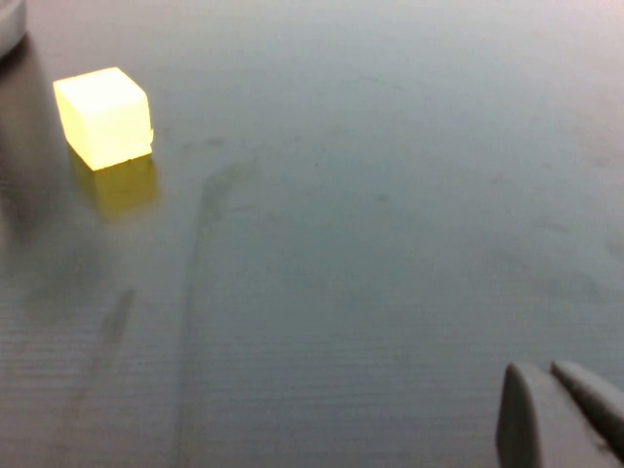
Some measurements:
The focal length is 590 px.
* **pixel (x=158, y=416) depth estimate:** 20.4 cm
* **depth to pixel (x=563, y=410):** 9.8 cm
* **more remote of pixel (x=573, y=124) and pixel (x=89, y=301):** Pixel (x=573, y=124)
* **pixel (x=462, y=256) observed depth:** 27.1 cm
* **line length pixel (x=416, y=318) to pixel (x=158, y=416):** 10.8 cm
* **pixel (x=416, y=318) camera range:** 24.4 cm
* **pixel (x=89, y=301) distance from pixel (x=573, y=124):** 29.5 cm
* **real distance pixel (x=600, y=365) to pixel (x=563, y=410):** 15.6 cm
